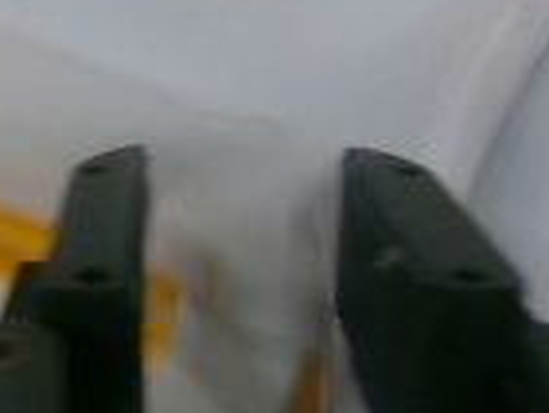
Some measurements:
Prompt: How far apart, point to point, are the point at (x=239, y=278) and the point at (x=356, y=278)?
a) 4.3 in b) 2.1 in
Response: b

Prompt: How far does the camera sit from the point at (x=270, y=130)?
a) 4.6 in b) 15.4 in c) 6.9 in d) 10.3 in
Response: c

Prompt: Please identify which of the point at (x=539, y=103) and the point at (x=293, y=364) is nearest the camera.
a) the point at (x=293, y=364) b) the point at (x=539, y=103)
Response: a

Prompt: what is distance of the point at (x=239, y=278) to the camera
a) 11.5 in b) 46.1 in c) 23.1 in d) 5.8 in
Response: d

